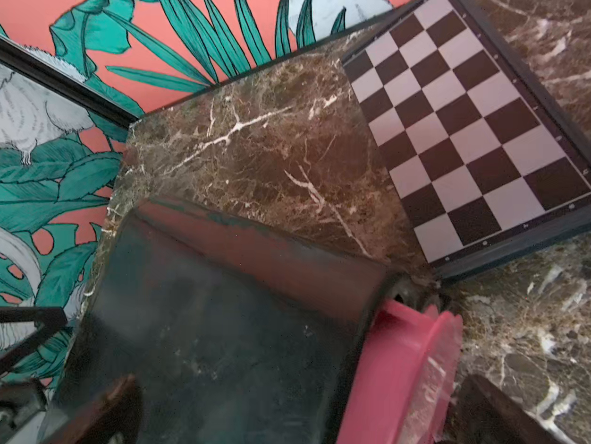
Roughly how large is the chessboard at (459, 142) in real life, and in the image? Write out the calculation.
True span ~ 24.2 cm
Edges: (373, 37), (544, 245)
Span in the image = sqrt((544 - 373)**2 + (245 - 37)**2) = 269 px
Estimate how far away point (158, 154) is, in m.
0.601
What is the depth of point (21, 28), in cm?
53.3
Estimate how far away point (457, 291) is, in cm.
26.2
